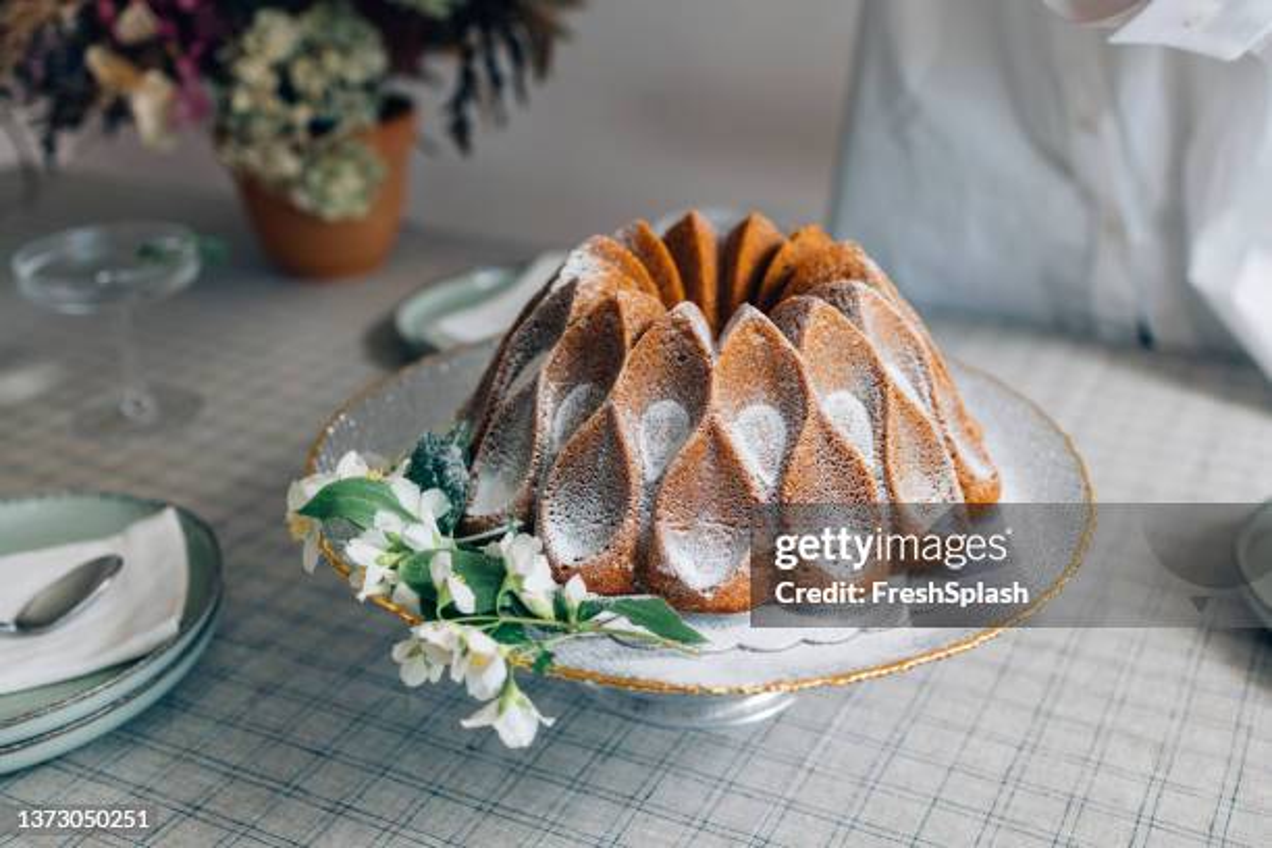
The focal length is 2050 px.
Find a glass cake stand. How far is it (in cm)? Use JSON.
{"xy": [736, 649], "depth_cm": 84.6}
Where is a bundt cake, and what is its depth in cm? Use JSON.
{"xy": [711, 404], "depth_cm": 86.0}
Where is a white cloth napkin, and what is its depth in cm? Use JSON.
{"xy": [499, 304], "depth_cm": 122.5}
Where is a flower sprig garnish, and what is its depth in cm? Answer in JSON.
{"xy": [462, 580], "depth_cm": 82.7}
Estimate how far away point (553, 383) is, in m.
0.892
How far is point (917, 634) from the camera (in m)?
0.848
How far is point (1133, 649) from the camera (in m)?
0.957
